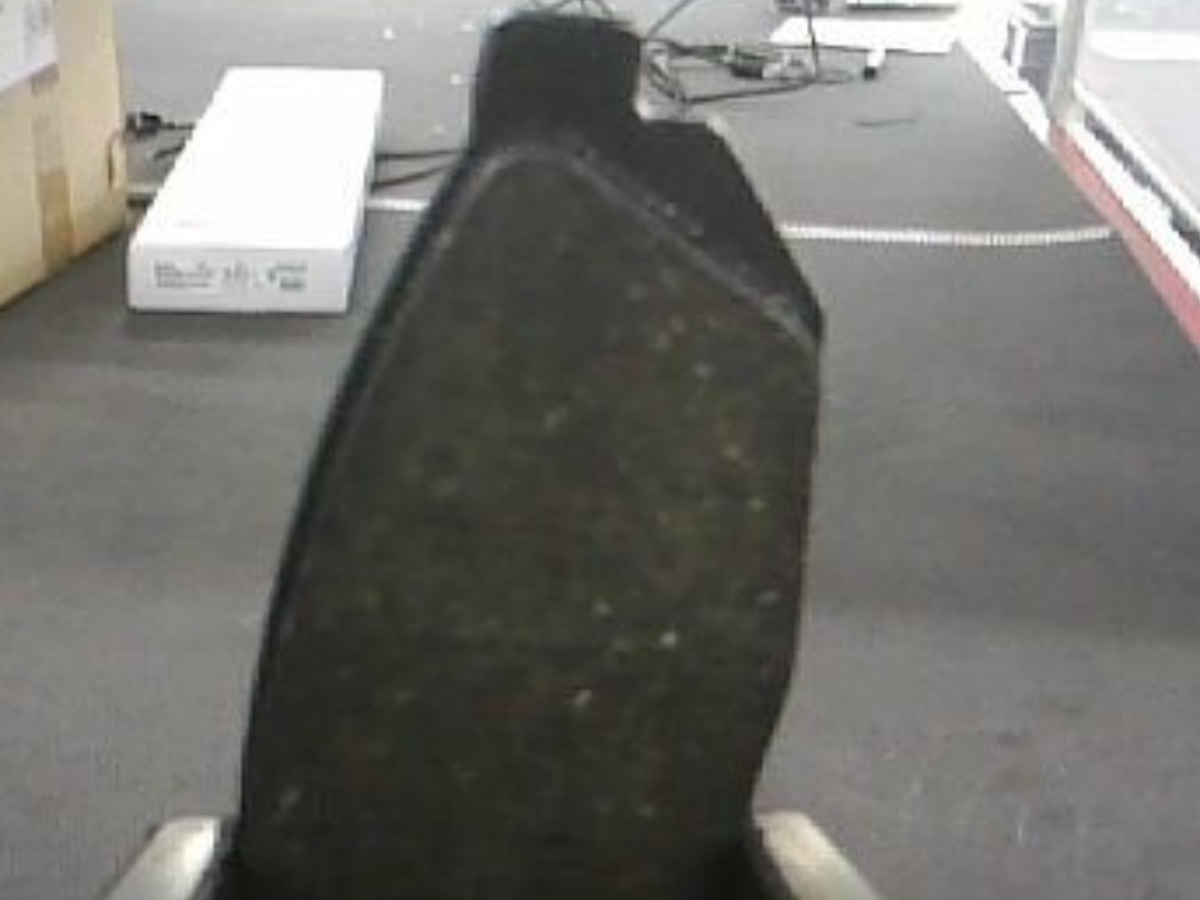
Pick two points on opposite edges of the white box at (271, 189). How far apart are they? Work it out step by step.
Real span ≈ 14.2 cm
Opposite edges: (163, 187), (366, 191)
Apparent span = √((366 - 163)² + (191 - 187)²) = 203 px
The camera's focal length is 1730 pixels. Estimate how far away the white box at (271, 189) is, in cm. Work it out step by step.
Depth = focal length · real span / apparent span = 1730 · 14.2 / 203 = 121.0 cm
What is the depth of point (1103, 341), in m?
1.11
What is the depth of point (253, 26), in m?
2.26
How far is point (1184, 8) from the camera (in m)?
1.40
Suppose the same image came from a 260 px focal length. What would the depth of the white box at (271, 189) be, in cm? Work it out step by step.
Depth = focal length · real span / apparent span = 260 · 14.2 / 203 = 18.2 cm
